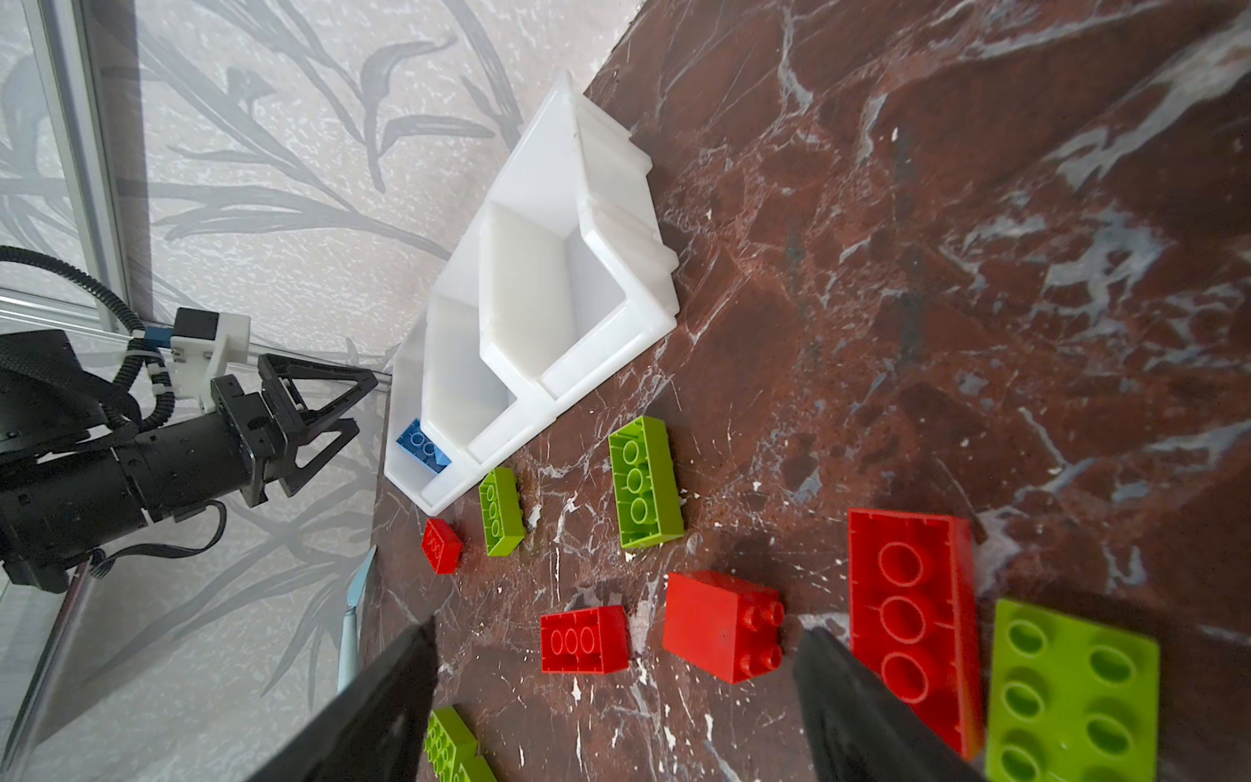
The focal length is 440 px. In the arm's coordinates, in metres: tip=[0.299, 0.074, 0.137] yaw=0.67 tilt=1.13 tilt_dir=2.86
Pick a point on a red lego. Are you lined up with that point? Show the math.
Red lego: pixel (914, 609)
Spot straight below the gripper: (862, 611)
Gap right in the image ~ 0.023 m
Gap up in the image ~ 0.002 m
Image right, in the arm's axes = (cos(yaw), sin(yaw)) = (cos(0.67), sin(0.67)) = (0.784, 0.621)
Image up, in the arm's axes = (-sin(yaw), cos(yaw)) = (-0.621, 0.784)
Move = gap right * image right + gap up * image up = 0.023 * (0.784, 0.621) + 0.002 * (-0.621, 0.784) = (0.017, 0.016) m
Target = tip + move = (0.299, 0.074) + (0.017, 0.016) = (0.316, 0.090) m
Distance to move = sqrt(0.017**2 + 0.016**2) = 0.023 m
Lined up (within 0.02 m)? 0.023 >= 0.02, so no
